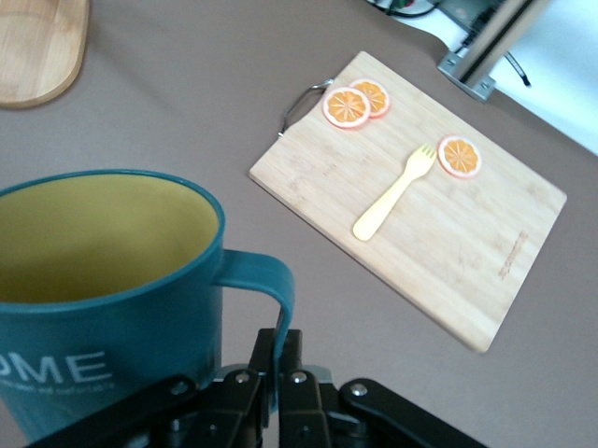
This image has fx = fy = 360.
distance camera to the cup at x=103, y=280 = 0.153 m
the spot at x=520, y=130 depth estimate = 0.500 m
camera-to-spot at x=274, y=24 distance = 0.498 m
the spot at x=218, y=268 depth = 0.116 m
sensor-to-spot at x=282, y=84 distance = 0.471 m
the spot at x=154, y=168 depth value = 0.416 m
distance the spot at x=218, y=268 to the cup at x=103, y=280 = 0.069 m
camera-to-spot at x=322, y=106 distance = 0.446 m
